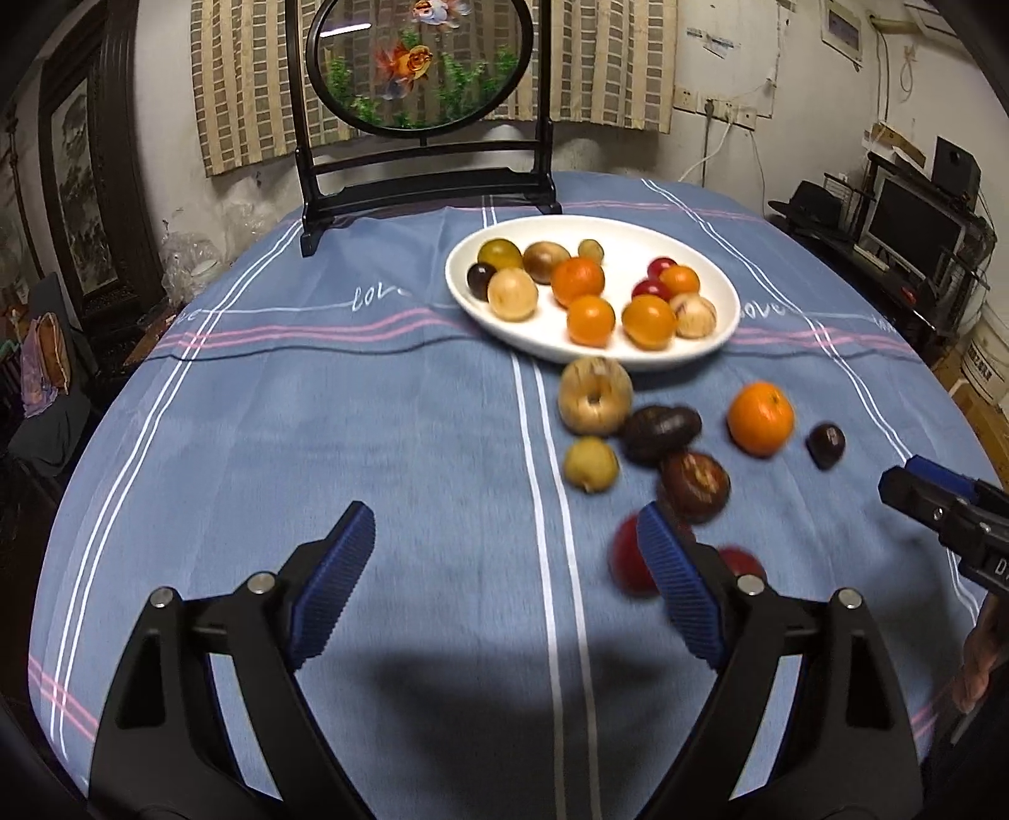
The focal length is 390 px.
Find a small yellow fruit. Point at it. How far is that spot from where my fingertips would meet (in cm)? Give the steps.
Where the fingertips would meet: pixel (503, 500), depth ≈ 13.1 cm
Small yellow fruit: pixel (590, 464), depth ≈ 18.8 cm
Forward = object depth - fingertip depth = 18.8 - 13.1 = 5.7 cm
Right of the fingertips ≈ 4.3 cm
Down from the fingertips ≈ -0.3 cm
Straight-line distance = sqrt(forward^2 + right^2 + down^2) = sqrt(5.7^2 + 4.3^2 + (-0.3)^2) = 7.1 cm
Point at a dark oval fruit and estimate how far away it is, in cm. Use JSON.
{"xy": [661, 433], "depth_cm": 18.8}
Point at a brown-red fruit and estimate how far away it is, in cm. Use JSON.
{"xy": [695, 486], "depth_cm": 17.3}
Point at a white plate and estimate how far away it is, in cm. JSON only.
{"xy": [719, 341], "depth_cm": 23.7}
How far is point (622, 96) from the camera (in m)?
0.77
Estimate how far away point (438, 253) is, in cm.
39.8
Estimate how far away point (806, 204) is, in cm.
86.9
